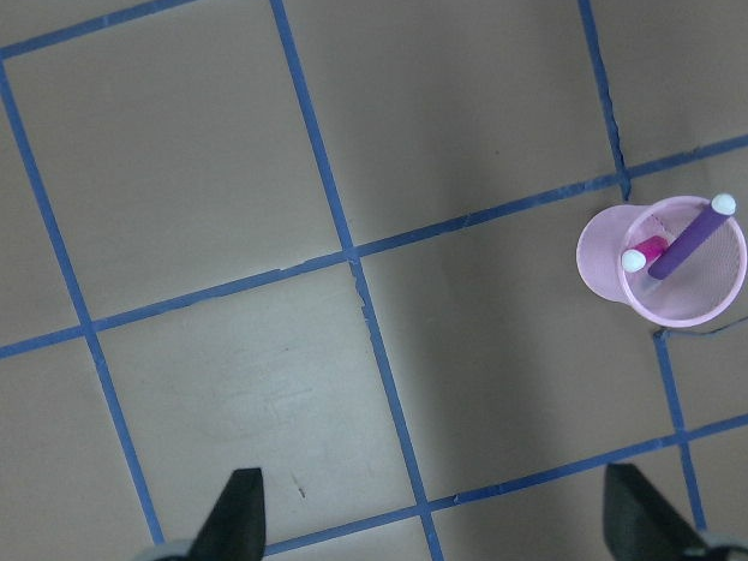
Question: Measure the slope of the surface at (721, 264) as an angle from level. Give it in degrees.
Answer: 85

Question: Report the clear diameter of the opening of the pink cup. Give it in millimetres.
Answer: 83

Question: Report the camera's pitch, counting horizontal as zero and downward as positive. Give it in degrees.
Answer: 83

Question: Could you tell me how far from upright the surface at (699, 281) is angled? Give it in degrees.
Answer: 3

